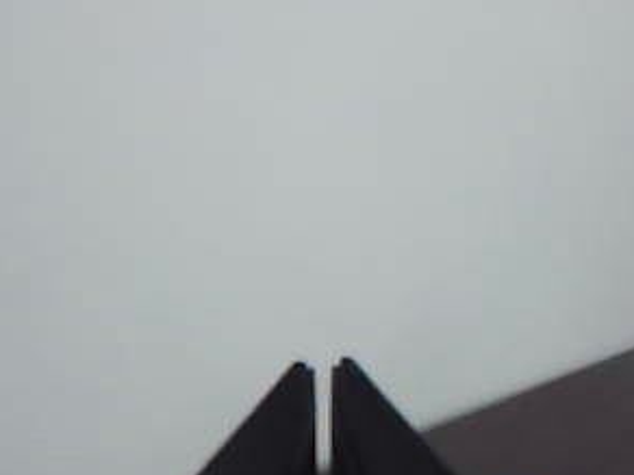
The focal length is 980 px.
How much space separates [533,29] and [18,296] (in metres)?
0.455

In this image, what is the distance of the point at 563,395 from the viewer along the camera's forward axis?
81.6 centimetres

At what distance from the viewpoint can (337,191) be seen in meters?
0.782

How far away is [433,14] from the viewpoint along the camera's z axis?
2.547 feet

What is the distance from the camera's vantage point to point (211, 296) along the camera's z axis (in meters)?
0.771

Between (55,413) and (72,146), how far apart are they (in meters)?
0.201

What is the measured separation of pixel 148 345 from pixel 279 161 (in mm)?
173

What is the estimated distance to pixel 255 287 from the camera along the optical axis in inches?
30.60

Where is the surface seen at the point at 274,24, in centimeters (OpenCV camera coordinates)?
(-3.3, -16.5, 75.4)

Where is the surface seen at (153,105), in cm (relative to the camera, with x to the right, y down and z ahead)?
(-12.5, -10.1, 74.6)

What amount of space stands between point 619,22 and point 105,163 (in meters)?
0.436

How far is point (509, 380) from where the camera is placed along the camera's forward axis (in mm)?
842

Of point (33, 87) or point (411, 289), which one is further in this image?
point (411, 289)

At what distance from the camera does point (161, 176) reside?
0.752 m

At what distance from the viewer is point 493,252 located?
2.683 ft

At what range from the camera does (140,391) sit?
770 mm

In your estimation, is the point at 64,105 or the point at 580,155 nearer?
the point at 64,105

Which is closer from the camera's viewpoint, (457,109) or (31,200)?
(31,200)

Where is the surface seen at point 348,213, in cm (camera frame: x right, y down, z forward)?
(2.5, -1.9, 78.6)

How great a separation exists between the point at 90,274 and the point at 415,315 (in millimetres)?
261

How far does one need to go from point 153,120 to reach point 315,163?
0.430 feet
